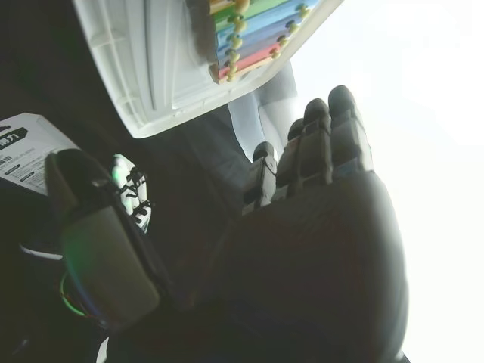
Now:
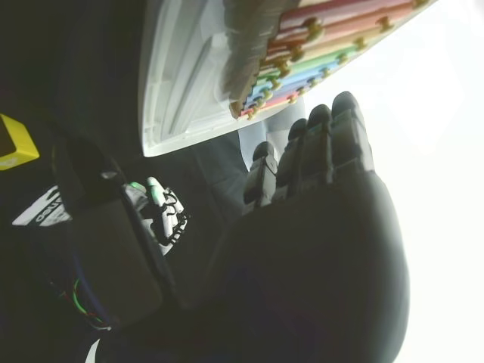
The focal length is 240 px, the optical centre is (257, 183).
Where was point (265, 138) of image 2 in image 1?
[257, 112]
